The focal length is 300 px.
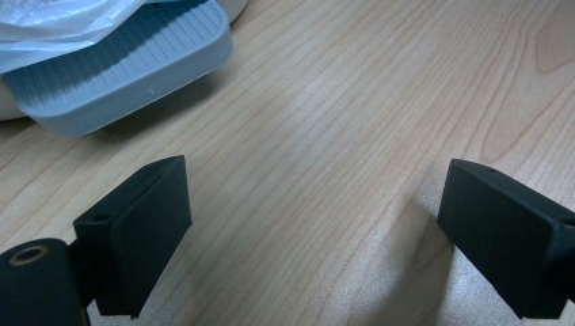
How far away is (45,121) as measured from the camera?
0.274 ft

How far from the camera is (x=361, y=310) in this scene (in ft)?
0.285

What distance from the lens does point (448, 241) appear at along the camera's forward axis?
9.6 centimetres

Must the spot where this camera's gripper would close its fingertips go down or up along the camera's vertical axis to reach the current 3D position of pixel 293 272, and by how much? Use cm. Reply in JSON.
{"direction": "down", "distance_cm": 2.6}

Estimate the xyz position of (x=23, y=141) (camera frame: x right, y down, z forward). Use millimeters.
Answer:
(-102, -8, 113)

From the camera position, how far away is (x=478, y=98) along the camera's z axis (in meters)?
0.121

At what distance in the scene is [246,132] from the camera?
11.4 cm

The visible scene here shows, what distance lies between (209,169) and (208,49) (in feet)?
0.134

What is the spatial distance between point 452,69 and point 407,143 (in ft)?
0.150

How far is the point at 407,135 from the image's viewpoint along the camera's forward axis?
0.114m

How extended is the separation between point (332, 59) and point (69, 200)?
0.117m

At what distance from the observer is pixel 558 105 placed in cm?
12.0

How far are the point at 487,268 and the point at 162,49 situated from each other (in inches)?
4.25

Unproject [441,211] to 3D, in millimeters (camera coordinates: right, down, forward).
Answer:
(50, 16, 96)

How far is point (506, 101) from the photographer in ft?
0.396

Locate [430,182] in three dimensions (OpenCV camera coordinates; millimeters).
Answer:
(51, 7, 105)

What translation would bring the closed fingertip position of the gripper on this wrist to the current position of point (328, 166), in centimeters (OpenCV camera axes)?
(0.5, -0.6, -0.6)

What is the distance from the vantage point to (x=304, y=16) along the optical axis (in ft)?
0.471

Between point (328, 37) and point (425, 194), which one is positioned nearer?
point (425, 194)

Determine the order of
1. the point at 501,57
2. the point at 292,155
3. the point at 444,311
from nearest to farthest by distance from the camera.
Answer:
the point at 444,311 → the point at 292,155 → the point at 501,57

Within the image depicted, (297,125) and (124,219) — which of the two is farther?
(297,125)

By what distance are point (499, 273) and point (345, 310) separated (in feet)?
0.137

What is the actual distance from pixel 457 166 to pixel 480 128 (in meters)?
0.049

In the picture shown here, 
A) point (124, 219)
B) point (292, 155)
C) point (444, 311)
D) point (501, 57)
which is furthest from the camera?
point (501, 57)

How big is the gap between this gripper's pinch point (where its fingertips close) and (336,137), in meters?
0.020

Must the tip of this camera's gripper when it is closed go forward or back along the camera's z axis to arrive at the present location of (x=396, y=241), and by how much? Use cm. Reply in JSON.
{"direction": "back", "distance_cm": 1.8}

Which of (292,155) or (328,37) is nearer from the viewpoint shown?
(292,155)
